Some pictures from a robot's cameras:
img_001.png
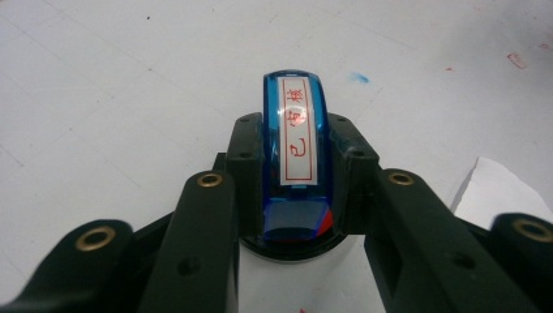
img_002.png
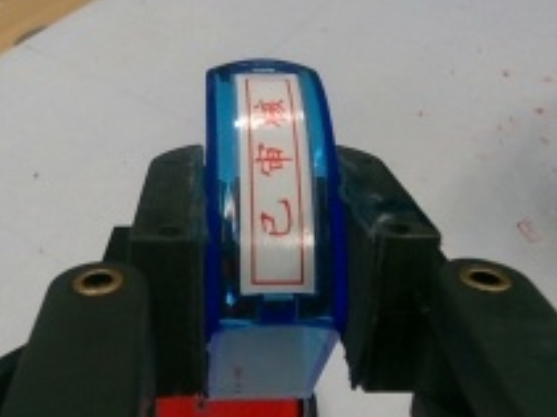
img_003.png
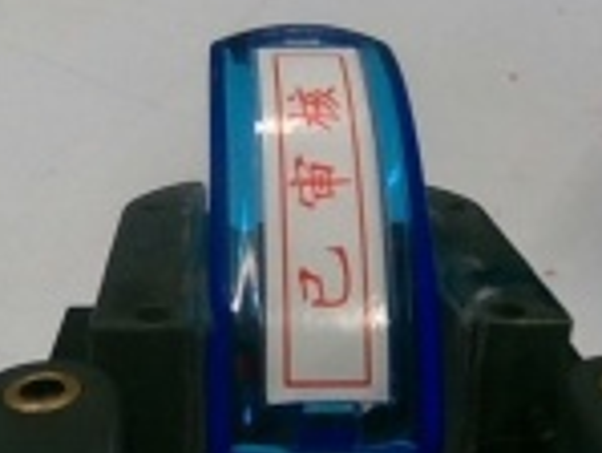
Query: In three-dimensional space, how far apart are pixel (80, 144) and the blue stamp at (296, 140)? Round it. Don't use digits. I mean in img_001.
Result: fourteen centimetres
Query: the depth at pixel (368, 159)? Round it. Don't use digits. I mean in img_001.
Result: eight centimetres
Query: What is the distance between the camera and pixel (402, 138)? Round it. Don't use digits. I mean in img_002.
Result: thirty-four centimetres
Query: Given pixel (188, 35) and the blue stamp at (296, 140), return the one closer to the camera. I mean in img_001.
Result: the blue stamp at (296, 140)
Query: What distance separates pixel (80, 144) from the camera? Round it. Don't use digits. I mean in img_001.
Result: sixteen centimetres
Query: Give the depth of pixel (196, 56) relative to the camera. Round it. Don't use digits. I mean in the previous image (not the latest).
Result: thirty-nine centimetres
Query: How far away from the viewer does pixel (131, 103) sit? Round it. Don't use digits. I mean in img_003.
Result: thirty-four centimetres
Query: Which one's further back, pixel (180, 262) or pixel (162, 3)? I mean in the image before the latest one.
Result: pixel (162, 3)
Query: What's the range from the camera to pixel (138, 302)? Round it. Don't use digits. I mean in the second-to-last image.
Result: seven centimetres
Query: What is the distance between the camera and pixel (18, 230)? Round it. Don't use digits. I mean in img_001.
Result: fourteen centimetres
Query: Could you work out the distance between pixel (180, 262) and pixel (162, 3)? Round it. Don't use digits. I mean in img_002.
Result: forty centimetres
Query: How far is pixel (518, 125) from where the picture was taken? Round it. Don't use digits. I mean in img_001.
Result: sixteen centimetres
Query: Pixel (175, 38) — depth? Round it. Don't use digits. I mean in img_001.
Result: twenty centimetres
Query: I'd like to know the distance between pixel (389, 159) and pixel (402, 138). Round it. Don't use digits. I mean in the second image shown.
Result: two centimetres
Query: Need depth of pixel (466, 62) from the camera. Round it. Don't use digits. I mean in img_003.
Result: thirty-six centimetres
